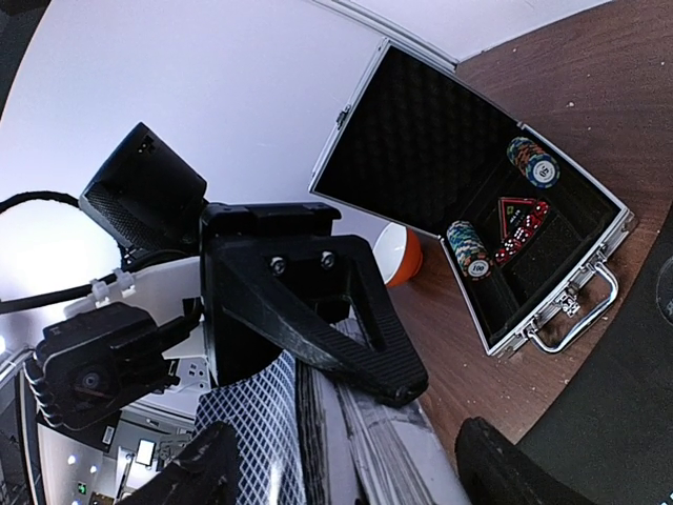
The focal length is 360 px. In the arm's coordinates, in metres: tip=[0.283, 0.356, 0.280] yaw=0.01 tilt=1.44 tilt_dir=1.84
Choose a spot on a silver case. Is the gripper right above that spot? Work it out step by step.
Silver case: at (562, 299)
Where the gripper would land: (346, 441)
Offset right in the image ≈ -0.014 m (as if seen from straight overhead; perspective puts the point's pixel right of the landing spot)
Offset up in the image ≈ 0.155 m
Image right, in the arm's axes = (cos(yaw), sin(yaw)) = (cos(0.01), sin(0.01)) = (1.000, 0.010)
Image up, in the arm's axes = (-sin(yaw), cos(yaw)) = (-0.010, 1.000)
Move = offset right * image right + offset up * image up = -0.014 * (1.000, 0.010) + 0.155 * (-0.010, 1.000) = (-0.016, 0.155) m
Target = tip + move = (0.283, 0.356) + (-0.016, 0.155) = (0.267, 0.511) m
Distance to move = sqrt((-0.016)^2 + 0.155^2) = 0.156 m
Lined up (within 0.02 m)? 0.156 >= 0.02, so no
